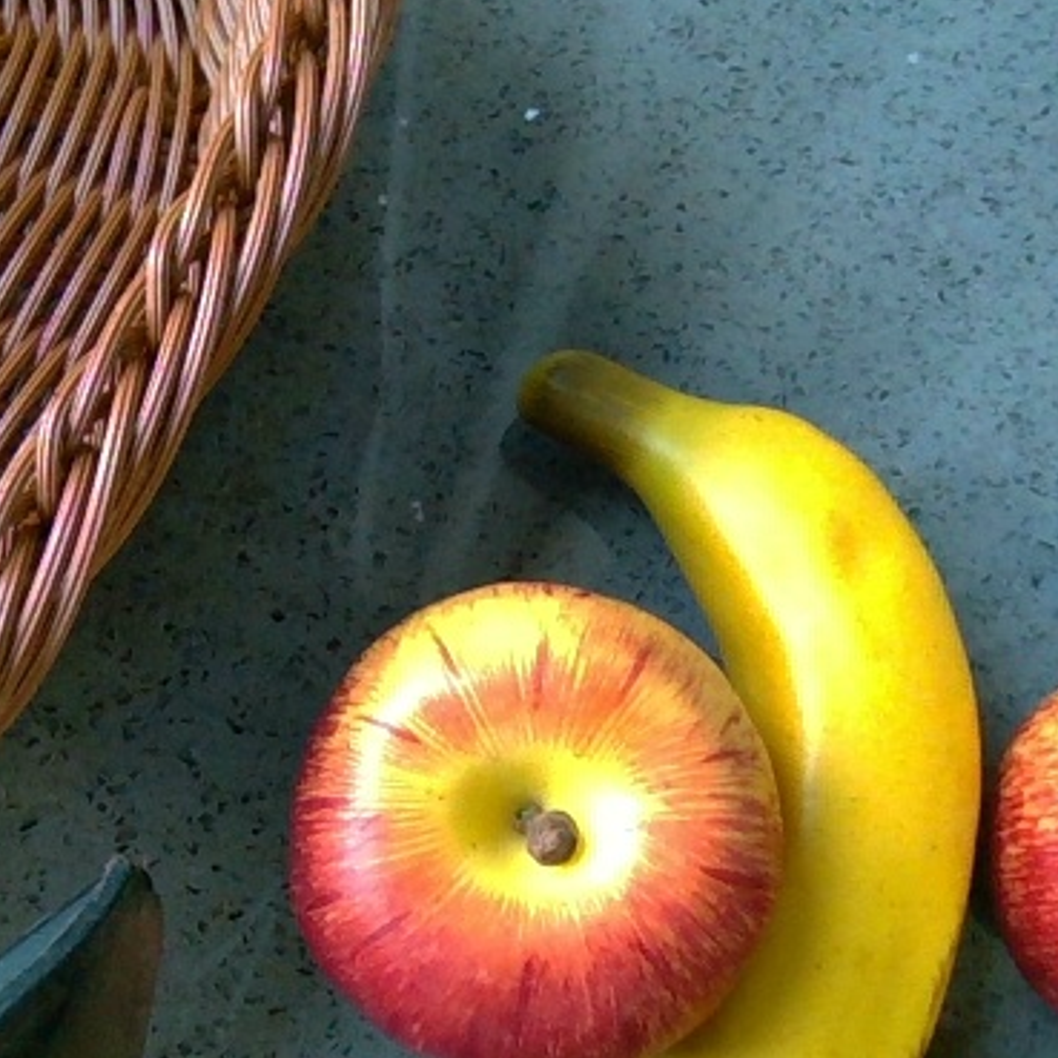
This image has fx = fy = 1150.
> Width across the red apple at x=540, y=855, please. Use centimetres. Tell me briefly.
Approximately 7 centimetres.
